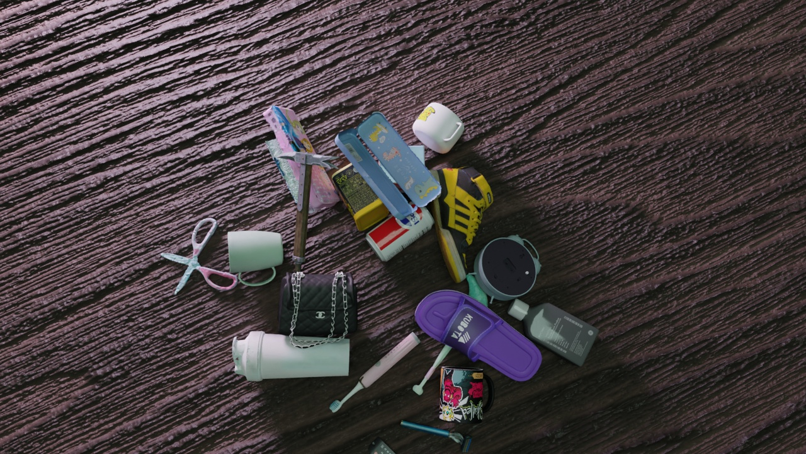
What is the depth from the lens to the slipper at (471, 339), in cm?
111.6
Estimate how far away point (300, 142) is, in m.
1.16
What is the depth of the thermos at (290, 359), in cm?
112.2
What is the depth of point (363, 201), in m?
1.12
